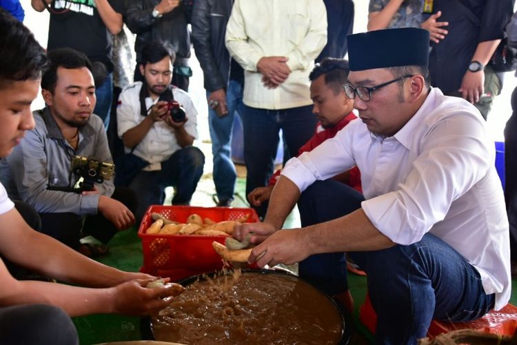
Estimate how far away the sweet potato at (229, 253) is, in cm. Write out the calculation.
Edge pixels: (212, 244), (251, 252)
Real size ≈ 15.1 cm
Apparent size = √((251 − 212)² + (252 − 244)²) = 40 px
Focal length ≈ 450 px
Distance from the camera = focal length × real size ÷ apparent size = 450 × 15.1 ÷ 40 = 169.9 cm
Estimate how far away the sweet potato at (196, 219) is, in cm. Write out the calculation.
Edge pixels: (186, 220), (203, 223)
Real size ≈ 8.8 cm
Apparent size = √((203 − 186)² + (223 − 220)²) = 17 px
Distance from the camera = focal length × real size ÷ apparent size = 450 × 8.8 ÷ 17 = 232.9 cm
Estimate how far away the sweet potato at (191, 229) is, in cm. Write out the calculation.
Edge pixels: (180, 228), (201, 228)
Real size ≈ 10.0 cm
Apparent size = 201 − 180 = 21 px
Distance from the camera = focal length × real size ÷ apparent size = 450 × 10.0 ÷ 21 = 214.3 cm
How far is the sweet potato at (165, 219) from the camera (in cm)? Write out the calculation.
Edge pixels: (151, 215), (178, 223)
Real size ≈ 14.3 cm
Apparent size = √((178 − 151)² + (223 − 215)²) = 28 px
Distance from the camera = focal length × real size ÷ apparent size = 450 × 14.3 ÷ 28 = 229.8 cm
